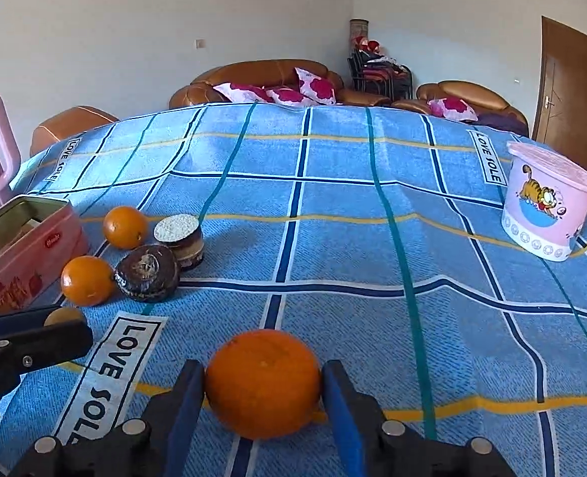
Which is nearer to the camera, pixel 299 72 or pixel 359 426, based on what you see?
pixel 359 426

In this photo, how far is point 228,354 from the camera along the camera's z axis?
10.7 centimetres

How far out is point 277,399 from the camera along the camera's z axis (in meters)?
0.095

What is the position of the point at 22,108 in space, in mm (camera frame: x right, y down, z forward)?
(-1821, -1036, 1402)

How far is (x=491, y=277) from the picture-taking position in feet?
0.633

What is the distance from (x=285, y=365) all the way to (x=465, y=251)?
0.587ft

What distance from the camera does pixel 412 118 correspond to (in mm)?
365

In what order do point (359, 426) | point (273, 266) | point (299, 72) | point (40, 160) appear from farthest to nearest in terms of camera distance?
point (299, 72), point (40, 160), point (273, 266), point (359, 426)

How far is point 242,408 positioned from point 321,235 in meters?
0.150

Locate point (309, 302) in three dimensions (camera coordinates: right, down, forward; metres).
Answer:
(0.009, 0.036, 0.171)

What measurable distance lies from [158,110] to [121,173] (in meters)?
2.359

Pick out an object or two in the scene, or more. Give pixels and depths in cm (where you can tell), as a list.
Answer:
- pink cartoon tub (549,197)
- orange (262,394): 9.5 cm

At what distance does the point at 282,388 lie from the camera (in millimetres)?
97

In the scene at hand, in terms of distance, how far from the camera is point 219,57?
8.212 feet

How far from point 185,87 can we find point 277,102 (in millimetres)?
778

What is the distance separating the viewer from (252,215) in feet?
0.839

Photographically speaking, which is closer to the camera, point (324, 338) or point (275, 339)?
point (275, 339)

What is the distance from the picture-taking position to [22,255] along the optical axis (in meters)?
0.164
